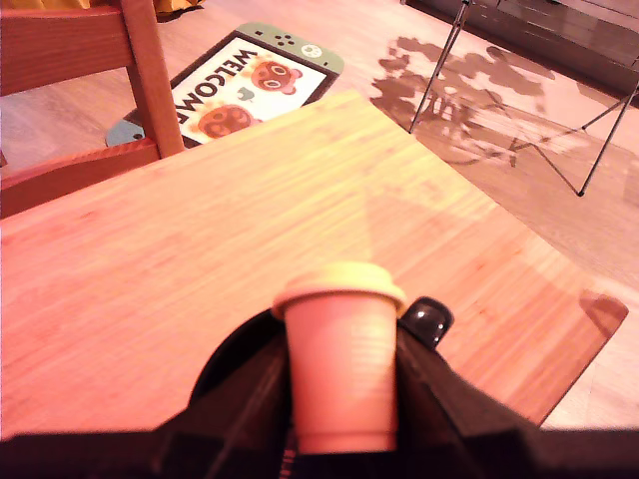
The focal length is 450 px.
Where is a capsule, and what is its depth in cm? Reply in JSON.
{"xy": [339, 354], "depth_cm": 10.1}
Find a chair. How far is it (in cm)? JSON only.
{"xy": [85, 46], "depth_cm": 38.0}
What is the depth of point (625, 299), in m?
1.316
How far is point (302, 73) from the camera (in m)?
1.621
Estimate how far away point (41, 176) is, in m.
0.408
